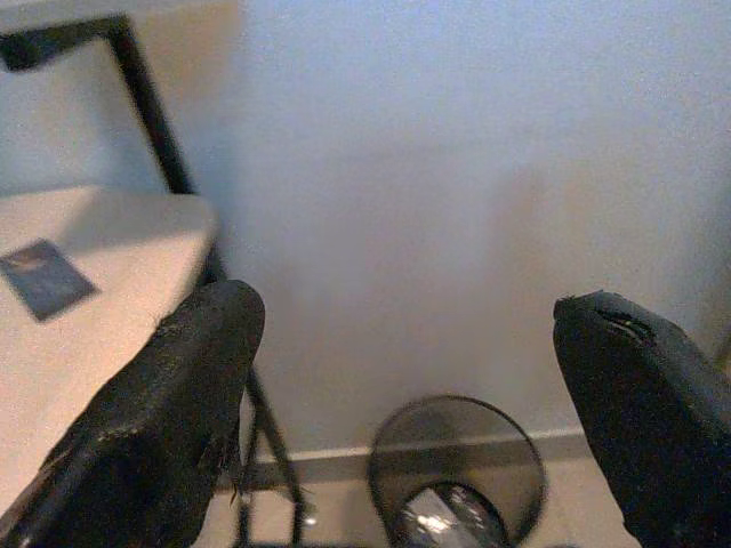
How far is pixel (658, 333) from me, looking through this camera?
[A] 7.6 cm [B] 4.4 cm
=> [A] 7.6 cm
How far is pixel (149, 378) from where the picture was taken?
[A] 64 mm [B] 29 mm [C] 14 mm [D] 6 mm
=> [A] 64 mm
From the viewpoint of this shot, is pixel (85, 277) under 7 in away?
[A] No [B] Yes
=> [A] No
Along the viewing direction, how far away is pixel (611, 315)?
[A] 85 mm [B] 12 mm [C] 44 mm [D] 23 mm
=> [A] 85 mm
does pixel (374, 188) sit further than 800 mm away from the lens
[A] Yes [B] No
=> [B] No
